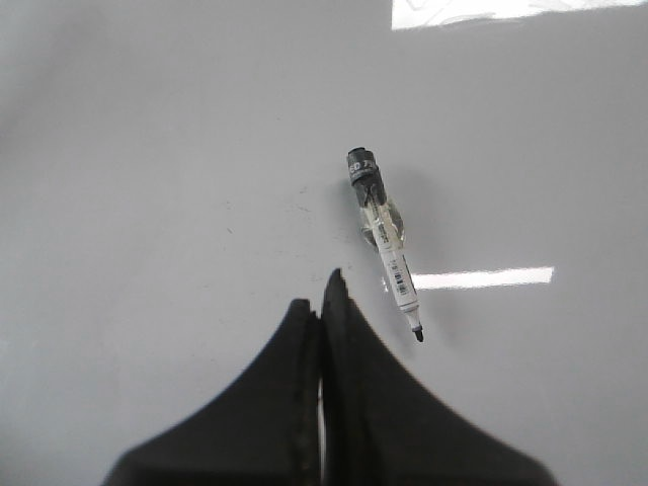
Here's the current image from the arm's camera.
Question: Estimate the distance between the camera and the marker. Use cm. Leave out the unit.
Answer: 33.6

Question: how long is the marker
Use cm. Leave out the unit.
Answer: 12.9

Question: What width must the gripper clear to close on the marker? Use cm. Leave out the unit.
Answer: 1.8

